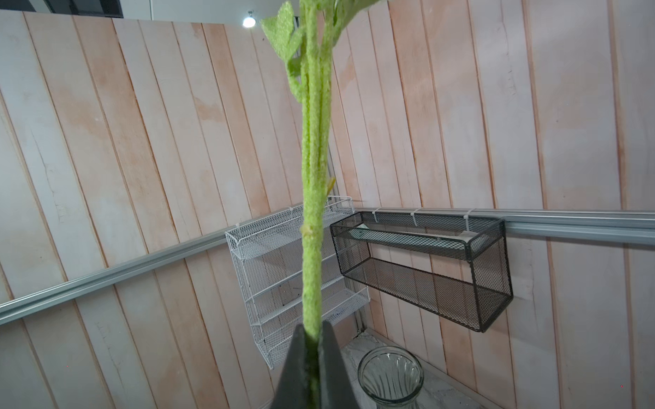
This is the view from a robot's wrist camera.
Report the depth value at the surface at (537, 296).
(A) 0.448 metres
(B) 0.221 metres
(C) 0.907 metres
A
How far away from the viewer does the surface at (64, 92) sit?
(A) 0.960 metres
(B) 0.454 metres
B
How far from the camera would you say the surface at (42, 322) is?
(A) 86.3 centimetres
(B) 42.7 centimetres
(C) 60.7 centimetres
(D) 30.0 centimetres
B
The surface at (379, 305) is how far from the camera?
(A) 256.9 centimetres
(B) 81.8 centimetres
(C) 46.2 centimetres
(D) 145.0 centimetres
B
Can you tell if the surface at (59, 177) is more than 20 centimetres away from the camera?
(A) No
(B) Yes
B
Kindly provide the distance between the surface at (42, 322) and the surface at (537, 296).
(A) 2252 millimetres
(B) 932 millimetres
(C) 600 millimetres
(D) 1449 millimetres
B
